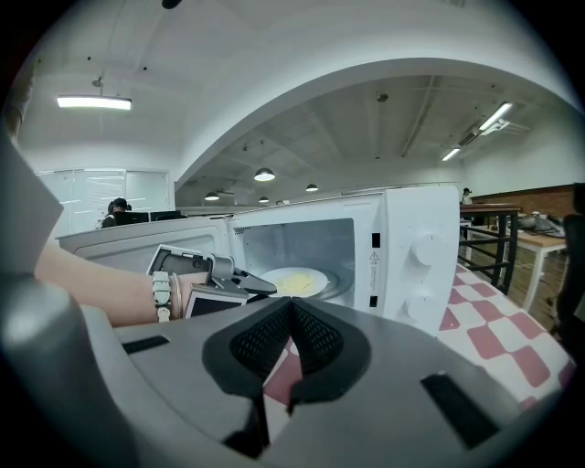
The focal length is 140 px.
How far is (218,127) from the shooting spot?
4.908ft

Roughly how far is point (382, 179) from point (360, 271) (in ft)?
19.828

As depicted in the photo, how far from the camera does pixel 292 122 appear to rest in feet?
9.399

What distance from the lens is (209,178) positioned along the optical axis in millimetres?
4828

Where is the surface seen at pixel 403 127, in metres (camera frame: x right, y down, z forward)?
(3.127, -2.985, 2.705)

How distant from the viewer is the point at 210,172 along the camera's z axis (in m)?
4.326

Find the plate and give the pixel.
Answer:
(294, 280)

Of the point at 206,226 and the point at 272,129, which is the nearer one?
the point at 206,226

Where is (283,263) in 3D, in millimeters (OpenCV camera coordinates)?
(-38, 123, 534)

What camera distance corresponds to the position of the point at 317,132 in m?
3.356

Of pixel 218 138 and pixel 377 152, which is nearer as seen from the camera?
pixel 218 138

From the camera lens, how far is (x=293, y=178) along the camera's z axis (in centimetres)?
637.2

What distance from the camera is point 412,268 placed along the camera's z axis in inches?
5.48

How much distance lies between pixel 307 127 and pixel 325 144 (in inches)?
44.53

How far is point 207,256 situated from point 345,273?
0.368 m

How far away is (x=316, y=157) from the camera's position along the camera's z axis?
4.874 m

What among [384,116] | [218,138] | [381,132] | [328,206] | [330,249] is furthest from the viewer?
[381,132]

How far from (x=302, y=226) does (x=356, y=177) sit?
226.69 inches
